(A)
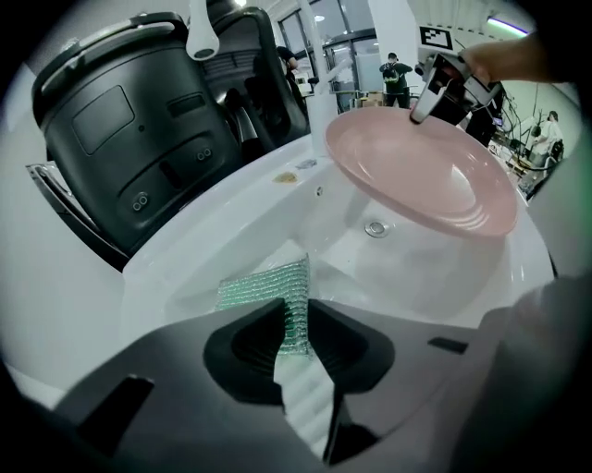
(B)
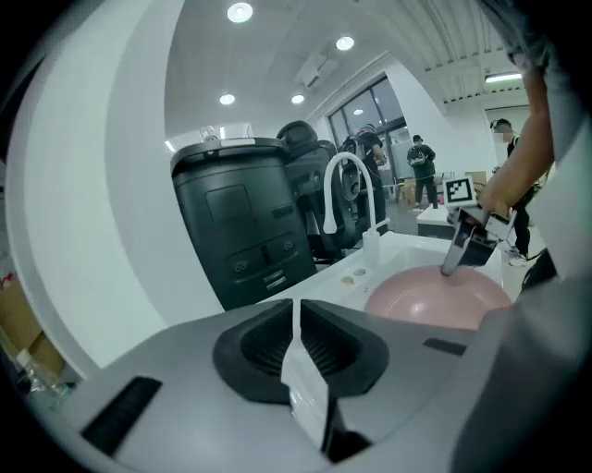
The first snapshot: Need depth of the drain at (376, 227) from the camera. Approx. 314 millimetres
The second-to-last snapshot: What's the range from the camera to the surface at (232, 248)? Approx. 166 millimetres
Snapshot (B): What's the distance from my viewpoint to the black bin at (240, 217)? Approx. 524 millimetres
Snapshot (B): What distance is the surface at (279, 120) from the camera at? Approx. 5365 millimetres
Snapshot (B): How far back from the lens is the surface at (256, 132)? Approx. 5125 millimetres
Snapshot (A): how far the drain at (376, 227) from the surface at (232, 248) Approx. 315 millimetres
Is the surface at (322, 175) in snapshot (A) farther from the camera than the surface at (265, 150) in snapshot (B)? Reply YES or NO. NO
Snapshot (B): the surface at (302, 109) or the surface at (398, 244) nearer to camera The surface at (398, 244)
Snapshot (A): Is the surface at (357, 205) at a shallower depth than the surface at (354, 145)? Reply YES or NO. NO
